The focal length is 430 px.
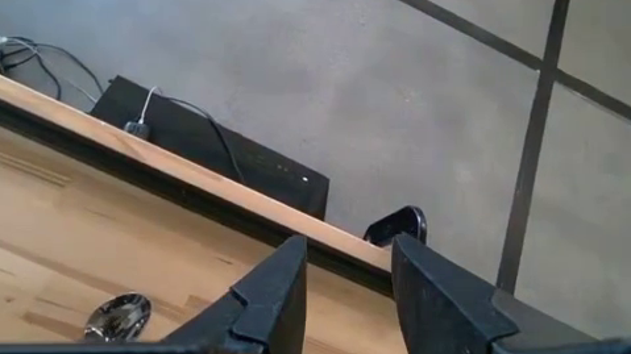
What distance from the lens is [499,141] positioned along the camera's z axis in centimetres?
163.6

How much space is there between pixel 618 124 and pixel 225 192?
2.002m

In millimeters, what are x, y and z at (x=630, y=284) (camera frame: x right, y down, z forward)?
(1179, 405, 1589)

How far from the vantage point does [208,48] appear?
4.777 feet

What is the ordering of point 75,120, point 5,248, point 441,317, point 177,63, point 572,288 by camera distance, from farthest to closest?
point 572,288, point 177,63, point 75,120, point 5,248, point 441,317

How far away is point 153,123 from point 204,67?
0.696 m

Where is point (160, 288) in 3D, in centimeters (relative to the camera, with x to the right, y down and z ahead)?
(-14.0, 10.1, 38.5)

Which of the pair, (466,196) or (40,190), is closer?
(40,190)

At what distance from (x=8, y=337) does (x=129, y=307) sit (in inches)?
3.71

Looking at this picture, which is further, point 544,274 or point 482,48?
point 482,48

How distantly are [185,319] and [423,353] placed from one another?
1.121 ft

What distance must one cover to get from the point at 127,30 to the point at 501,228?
1.446 m

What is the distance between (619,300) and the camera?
5.097 feet

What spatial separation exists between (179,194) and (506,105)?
159.6cm

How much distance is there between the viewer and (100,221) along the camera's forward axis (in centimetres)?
39.0

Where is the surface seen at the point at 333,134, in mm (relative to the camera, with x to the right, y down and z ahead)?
(63, -143, 1465)

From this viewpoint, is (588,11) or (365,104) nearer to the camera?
(365,104)

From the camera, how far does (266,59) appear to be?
1496 mm

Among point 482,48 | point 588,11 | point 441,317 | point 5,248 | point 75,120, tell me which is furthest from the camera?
point 588,11

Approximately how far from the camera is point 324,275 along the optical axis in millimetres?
426

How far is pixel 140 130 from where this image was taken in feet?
2.495

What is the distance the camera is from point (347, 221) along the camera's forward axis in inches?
54.14

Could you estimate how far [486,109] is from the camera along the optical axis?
1667 millimetres
